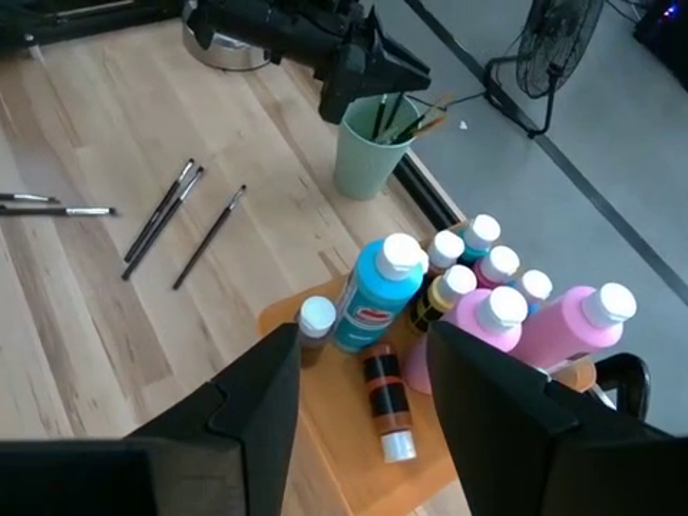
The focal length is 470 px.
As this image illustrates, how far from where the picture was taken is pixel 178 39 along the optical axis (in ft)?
2.003

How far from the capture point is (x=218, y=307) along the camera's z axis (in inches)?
17.41

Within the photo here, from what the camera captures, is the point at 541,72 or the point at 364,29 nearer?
the point at 364,29

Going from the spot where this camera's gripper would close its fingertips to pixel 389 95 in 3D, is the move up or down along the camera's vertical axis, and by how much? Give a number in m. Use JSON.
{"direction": "up", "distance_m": 0.185}

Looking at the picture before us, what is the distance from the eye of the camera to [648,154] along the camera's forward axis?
197.2cm

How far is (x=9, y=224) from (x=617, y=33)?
2.828 meters

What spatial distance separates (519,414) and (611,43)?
2834 millimetres

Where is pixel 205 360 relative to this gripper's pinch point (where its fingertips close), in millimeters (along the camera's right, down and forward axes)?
(-132, 74, 306)

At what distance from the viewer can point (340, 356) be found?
0.442 meters

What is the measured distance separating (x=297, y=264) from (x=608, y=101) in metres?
2.146

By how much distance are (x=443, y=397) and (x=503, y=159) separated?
1.834 m

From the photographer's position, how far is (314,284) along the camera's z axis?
476mm

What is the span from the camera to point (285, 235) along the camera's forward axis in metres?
0.497

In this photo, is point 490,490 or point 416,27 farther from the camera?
point 416,27

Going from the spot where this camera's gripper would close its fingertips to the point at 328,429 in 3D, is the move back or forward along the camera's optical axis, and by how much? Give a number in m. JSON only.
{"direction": "forward", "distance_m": 0.299}

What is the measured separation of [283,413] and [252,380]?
11 millimetres

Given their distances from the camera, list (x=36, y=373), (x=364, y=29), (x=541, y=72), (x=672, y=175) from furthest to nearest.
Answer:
(x=672, y=175) > (x=541, y=72) > (x=364, y=29) > (x=36, y=373)

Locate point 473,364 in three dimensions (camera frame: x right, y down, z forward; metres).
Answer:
(0.022, 0.018, 0.081)

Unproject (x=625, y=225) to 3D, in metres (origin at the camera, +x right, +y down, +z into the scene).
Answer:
(1.036, -0.119, 1.742)

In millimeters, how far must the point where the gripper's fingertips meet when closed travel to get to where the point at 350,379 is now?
338

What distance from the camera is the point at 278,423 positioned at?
79mm

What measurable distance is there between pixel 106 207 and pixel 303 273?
21.2cm

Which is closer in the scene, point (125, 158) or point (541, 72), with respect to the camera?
point (125, 158)

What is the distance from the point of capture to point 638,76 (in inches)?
88.17

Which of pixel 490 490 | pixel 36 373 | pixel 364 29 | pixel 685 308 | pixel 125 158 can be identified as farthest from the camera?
pixel 685 308

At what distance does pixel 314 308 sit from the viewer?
1.157ft

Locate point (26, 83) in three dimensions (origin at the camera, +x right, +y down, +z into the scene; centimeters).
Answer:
(-37.1, -20.3, 52.6)
